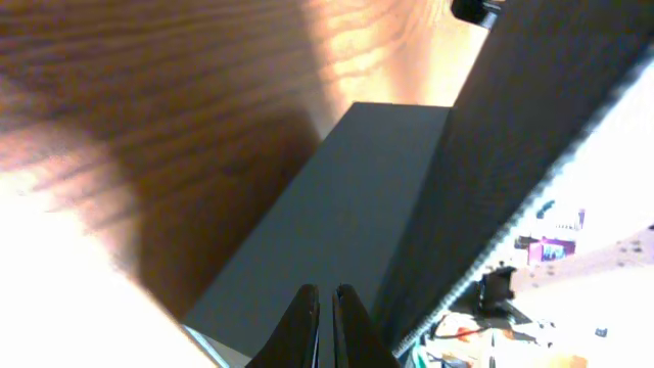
The segment joining the surface at column 97, row 154 and the surface at column 91, row 330 has a length of 78 millimetres.
From the lens, the surface at column 77, row 124 is about 137 millimetres away.
Relative to the camera, the surface at column 97, row 154 sits at a depth of 144 millimetres.
The surface at column 253, row 172 lies at roughly 226 millimetres from the camera.
Between the surface at column 187, row 57 and the surface at column 71, row 100, the distance is 63 millimetres.
From the lens, the surface at column 187, row 57 is about 179 millimetres away.
As far as I can tell, the surface at column 61, row 201 is 134 millimetres from the camera.
The distance from the camera to the surface at column 71, row 100 comes out to 134 millimetres.
